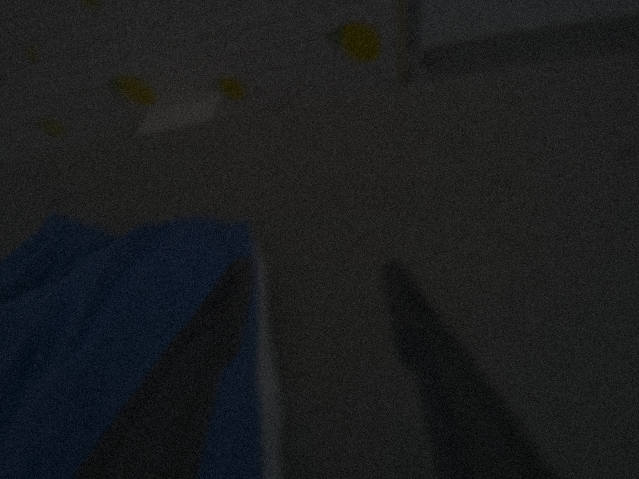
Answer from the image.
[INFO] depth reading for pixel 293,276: 0.210 metres.
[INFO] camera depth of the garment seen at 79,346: 0.184 metres.
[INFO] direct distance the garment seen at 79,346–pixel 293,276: 0.132 metres.
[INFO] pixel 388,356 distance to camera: 0.170 metres.
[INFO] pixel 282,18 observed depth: 0.690 metres.
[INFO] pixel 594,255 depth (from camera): 0.180 metres.
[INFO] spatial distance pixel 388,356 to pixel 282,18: 0.751 metres.
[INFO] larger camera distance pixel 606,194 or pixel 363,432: Pixel 606,194.
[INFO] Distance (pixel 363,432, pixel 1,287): 0.270 metres.
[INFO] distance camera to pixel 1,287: 0.226 metres.
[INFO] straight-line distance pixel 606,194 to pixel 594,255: 0.049 metres.
